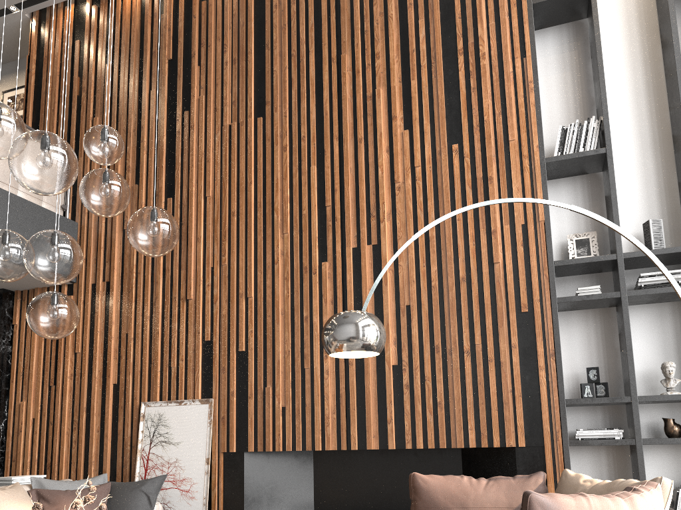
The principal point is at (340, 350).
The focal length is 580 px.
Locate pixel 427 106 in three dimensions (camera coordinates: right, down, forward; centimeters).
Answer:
(69, -194, 463)

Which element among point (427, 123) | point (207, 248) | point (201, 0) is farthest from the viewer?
point (201, 0)

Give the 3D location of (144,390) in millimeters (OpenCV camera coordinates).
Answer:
(-1735, 365, 5157)

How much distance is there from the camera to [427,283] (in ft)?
14.6

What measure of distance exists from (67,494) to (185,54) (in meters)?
4.14

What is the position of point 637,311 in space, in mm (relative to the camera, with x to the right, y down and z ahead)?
(2233, -285, 4377)

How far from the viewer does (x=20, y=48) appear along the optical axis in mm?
6864

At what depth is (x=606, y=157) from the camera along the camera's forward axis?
170 inches

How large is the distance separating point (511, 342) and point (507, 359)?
127 mm

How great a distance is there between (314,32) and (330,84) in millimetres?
546

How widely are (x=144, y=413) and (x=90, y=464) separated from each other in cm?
72

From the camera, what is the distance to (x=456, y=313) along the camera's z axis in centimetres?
435

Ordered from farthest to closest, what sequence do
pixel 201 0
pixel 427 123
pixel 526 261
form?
pixel 201 0 > pixel 427 123 > pixel 526 261

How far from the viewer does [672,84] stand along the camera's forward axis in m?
4.34

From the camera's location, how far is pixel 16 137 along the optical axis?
2.30 metres

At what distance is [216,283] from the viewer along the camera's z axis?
16.6ft

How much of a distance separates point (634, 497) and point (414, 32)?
4131mm

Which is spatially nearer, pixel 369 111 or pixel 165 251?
pixel 165 251

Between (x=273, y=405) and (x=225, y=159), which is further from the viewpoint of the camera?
(x=225, y=159)

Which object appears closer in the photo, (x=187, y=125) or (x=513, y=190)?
(x=513, y=190)

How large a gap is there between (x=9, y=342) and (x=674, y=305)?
19.5 feet

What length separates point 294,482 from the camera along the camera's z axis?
4940 millimetres

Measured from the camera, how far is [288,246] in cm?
488
